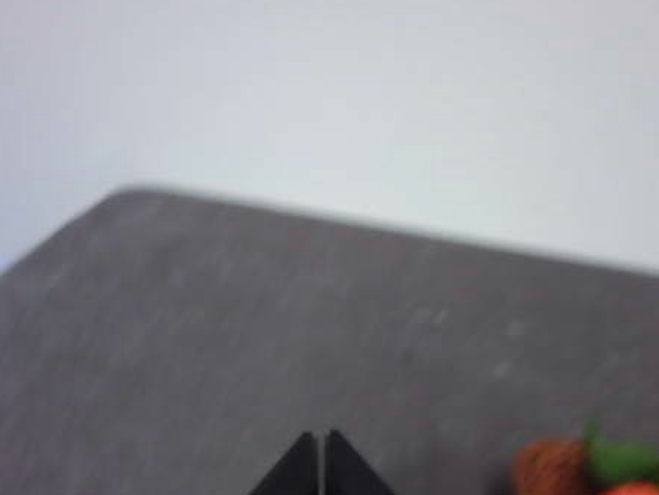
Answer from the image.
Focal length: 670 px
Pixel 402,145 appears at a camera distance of 76.3 cm.
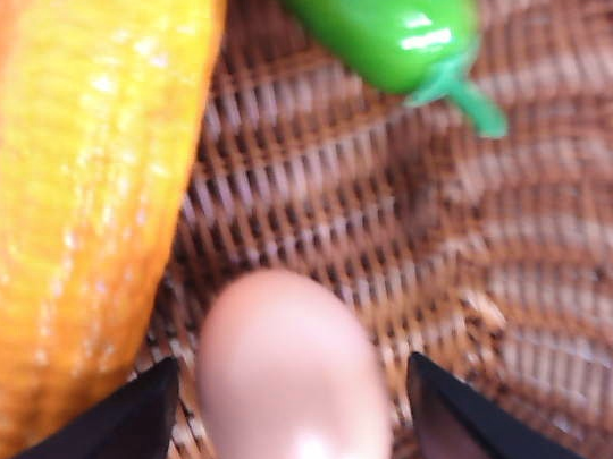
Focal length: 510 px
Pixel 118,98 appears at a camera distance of 9.2 cm.
